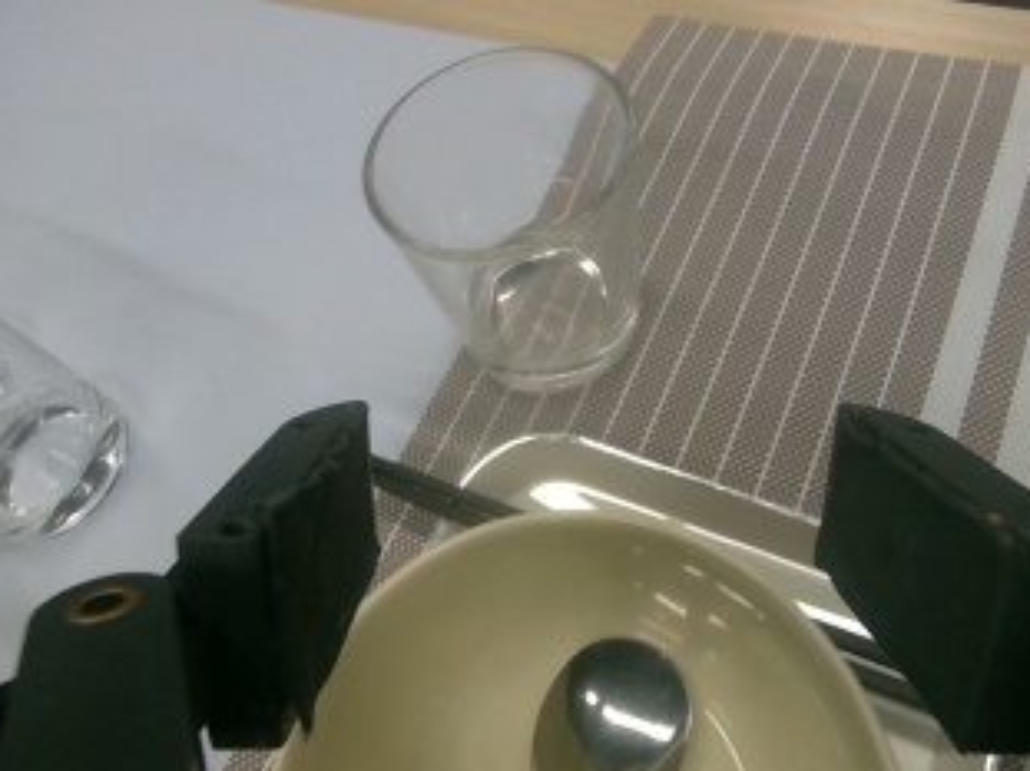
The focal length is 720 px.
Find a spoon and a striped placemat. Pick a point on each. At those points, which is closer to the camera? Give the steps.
Spoon: pixel (614, 716), depth ~ 17.7 cm
Striped placemat: pixel (938, 239), depth ~ 24.7 cm
Depths: 17.7 < 24.7
Answer: spoon
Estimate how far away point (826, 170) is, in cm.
26.8
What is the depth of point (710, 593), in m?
0.161
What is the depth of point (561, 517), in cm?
15.9
